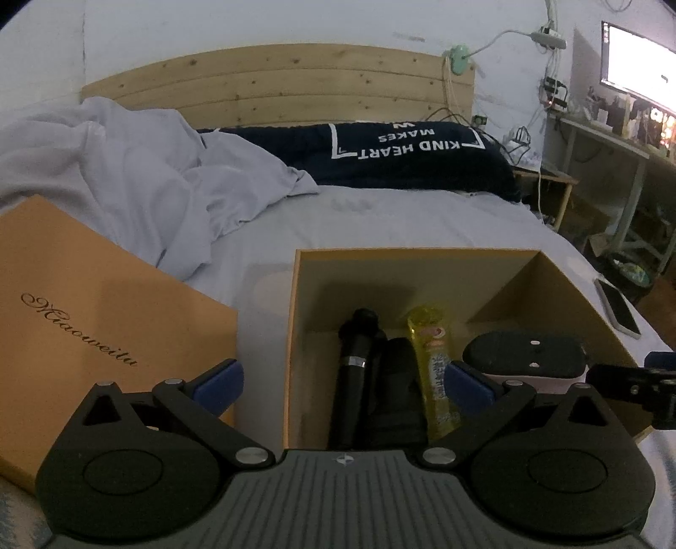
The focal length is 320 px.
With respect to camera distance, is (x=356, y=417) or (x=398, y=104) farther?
(x=398, y=104)

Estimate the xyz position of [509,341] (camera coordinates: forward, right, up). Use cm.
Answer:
(23.0, 13.2, -4.2)

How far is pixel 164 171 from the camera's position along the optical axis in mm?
410

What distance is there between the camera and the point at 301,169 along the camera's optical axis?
2.487ft

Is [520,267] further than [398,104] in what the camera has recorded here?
No

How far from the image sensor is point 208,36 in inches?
27.47

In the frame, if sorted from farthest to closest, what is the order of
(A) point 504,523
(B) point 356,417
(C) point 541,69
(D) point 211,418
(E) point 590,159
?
(E) point 590,159 > (C) point 541,69 > (B) point 356,417 > (D) point 211,418 > (A) point 504,523

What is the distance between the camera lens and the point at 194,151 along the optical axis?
0.615 metres

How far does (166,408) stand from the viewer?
0.243ft

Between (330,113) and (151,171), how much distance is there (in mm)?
714

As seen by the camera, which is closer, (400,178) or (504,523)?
(504,523)

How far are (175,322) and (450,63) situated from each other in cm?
116.6

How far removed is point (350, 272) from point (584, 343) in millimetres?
258

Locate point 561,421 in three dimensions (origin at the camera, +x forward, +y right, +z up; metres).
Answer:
(0.062, 0.055, -0.034)

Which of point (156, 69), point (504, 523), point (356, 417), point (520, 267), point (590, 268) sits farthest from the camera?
point (156, 69)

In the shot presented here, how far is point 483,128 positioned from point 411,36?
48.3 centimetres

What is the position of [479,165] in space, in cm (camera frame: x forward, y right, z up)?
(74.9, 35.4, 33.5)

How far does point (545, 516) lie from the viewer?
3.6 centimetres

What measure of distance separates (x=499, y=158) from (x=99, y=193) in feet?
2.964

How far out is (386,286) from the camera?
33.5cm

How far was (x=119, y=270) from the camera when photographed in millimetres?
243

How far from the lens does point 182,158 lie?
58.3cm

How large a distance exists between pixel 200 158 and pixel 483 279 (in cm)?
64.0
